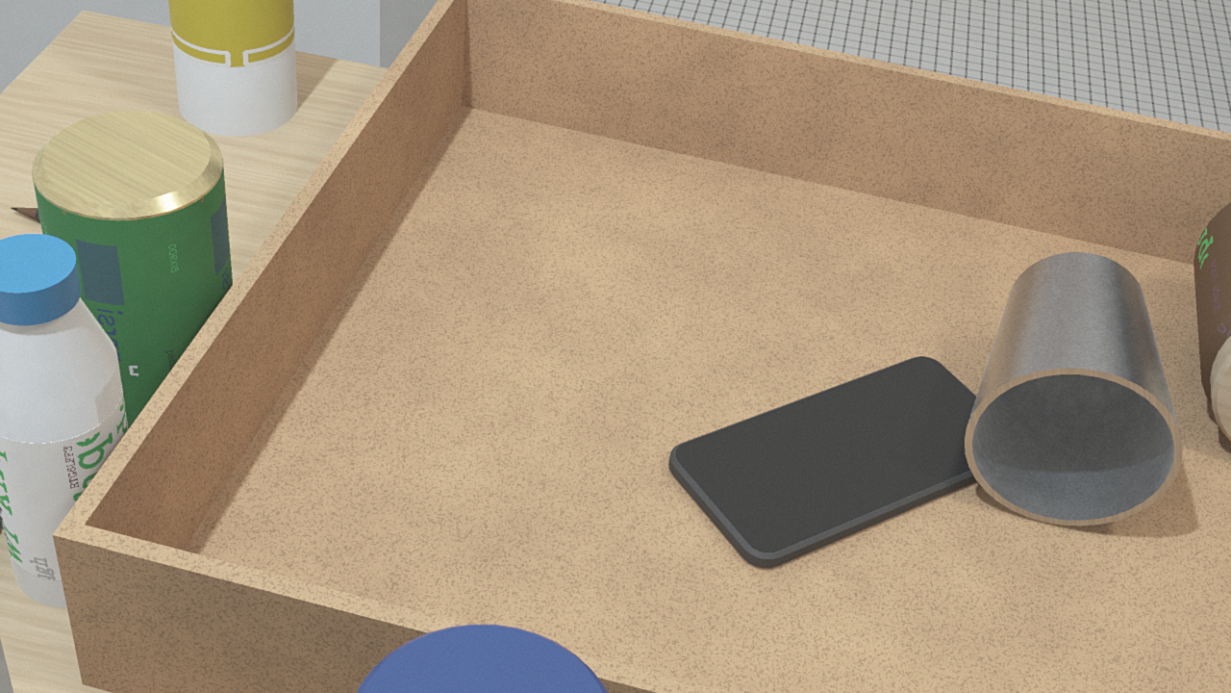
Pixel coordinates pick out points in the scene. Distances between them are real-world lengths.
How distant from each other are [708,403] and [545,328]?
0.082 m

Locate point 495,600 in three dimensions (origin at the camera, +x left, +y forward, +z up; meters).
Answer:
(0.044, 0.577, -0.093)

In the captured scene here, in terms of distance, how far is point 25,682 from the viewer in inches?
21.03

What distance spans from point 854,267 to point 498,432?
0.209 m

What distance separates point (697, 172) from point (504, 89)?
0.110m

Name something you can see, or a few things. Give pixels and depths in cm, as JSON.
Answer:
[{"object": "can", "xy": [139, 234], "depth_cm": 54.7}, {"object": "cup", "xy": [1074, 420], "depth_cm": 66.5}]

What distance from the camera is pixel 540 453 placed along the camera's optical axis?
2.091 ft

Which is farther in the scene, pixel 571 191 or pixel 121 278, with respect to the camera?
pixel 571 191

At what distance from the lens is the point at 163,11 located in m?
1.687

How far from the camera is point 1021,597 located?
23.75 inches

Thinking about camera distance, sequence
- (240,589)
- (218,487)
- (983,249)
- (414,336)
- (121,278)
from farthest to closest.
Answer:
(983,249), (414,336), (218,487), (121,278), (240,589)

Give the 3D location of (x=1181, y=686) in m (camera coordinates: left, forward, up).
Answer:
(-0.208, 0.577, -0.125)

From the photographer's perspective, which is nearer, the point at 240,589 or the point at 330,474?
the point at 240,589

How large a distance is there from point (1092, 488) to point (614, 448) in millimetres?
194

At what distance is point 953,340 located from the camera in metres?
0.719

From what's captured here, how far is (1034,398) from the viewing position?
671 mm

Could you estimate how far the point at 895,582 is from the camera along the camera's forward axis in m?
0.603

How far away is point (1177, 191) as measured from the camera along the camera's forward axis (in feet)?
2.492
